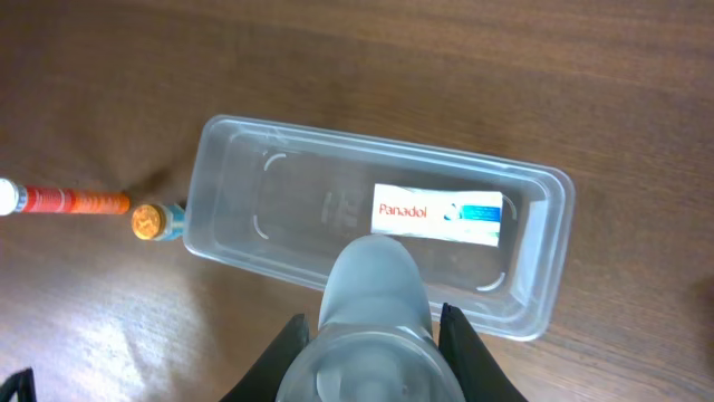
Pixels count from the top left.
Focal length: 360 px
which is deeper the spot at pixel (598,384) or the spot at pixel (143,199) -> The spot at pixel (143,199).
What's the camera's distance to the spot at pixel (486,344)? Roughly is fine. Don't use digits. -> Thirty-six centimetres.
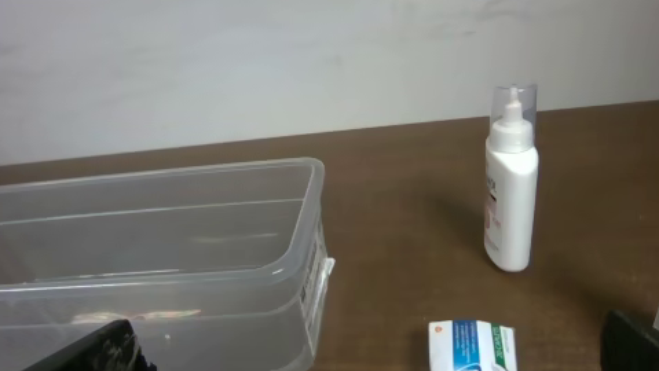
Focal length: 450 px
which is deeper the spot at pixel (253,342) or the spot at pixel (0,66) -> The spot at pixel (0,66).
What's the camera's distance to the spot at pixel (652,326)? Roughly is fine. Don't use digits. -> Twenty-eight centimetres.
